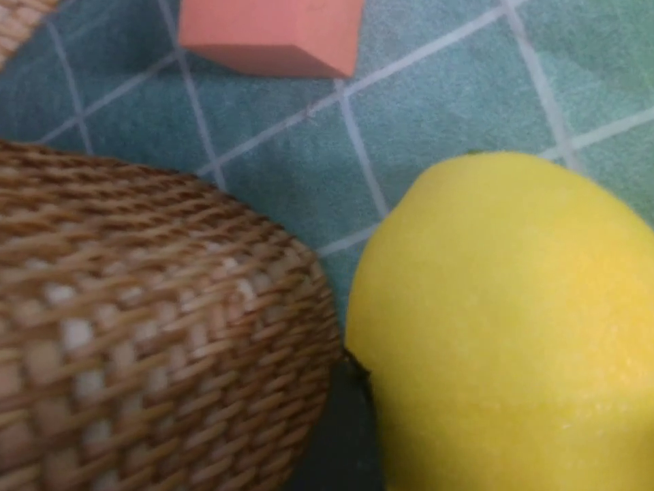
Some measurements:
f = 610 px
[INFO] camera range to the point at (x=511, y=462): 4 inches.
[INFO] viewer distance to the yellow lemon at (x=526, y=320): 4 inches.
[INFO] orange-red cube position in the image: (x=274, y=31)
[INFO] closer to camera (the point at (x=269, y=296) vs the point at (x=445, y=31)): The point at (x=269, y=296).
